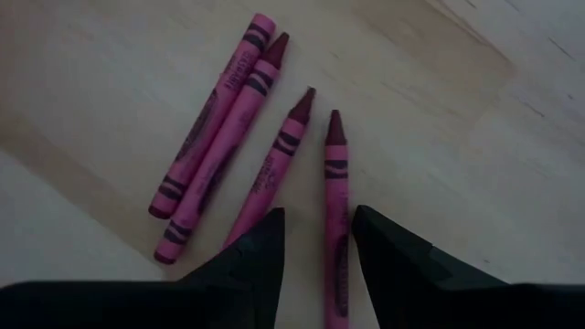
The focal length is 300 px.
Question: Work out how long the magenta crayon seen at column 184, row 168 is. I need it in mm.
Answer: 78 mm.

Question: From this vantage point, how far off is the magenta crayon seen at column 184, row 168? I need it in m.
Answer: 0.102 m.

